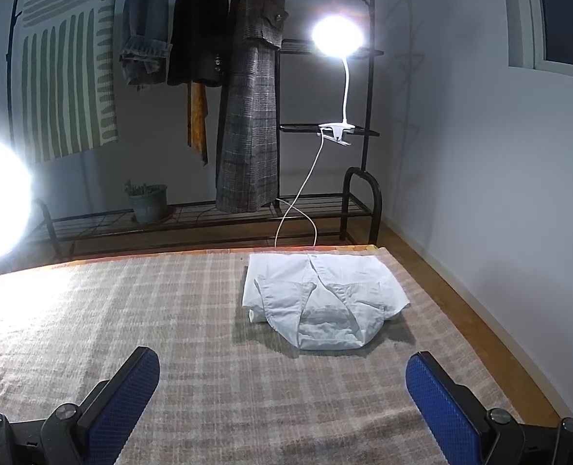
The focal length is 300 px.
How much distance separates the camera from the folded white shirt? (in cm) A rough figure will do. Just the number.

45

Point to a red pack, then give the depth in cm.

Red pack not visible

